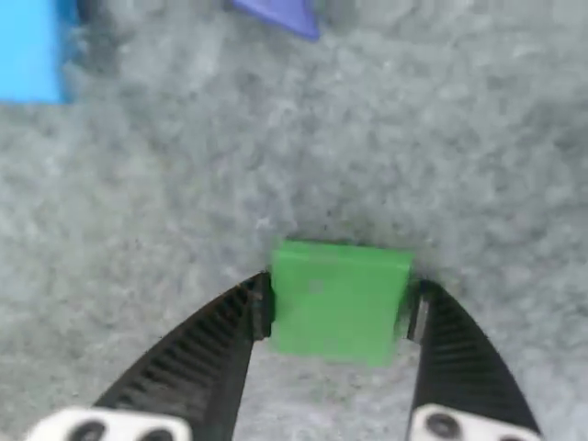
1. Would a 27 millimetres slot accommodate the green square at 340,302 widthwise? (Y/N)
N.
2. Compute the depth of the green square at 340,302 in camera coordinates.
Roughly 12.5 centimetres.
